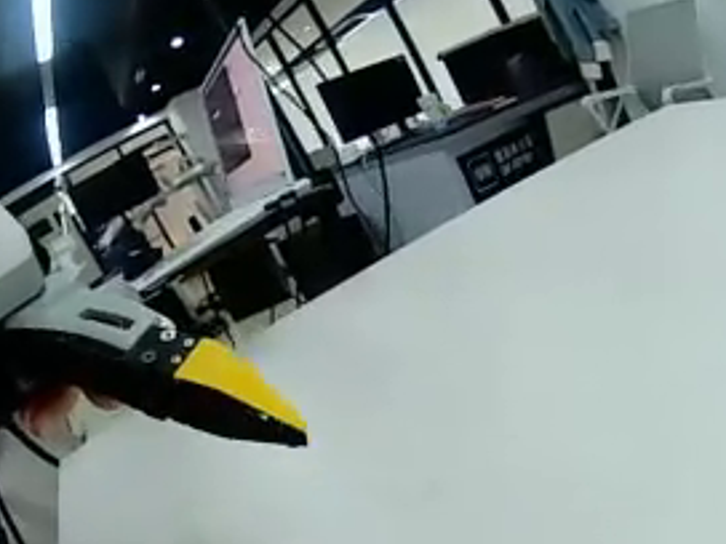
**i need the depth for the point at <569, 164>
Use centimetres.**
~80.1 centimetres

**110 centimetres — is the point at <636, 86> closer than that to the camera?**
No

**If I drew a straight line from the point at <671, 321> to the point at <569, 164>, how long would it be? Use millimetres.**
~555 millimetres

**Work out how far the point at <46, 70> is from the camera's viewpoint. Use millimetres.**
~3314 millimetres

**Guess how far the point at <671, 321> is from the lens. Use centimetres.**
~29.6 centimetres

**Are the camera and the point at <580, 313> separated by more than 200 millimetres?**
Yes

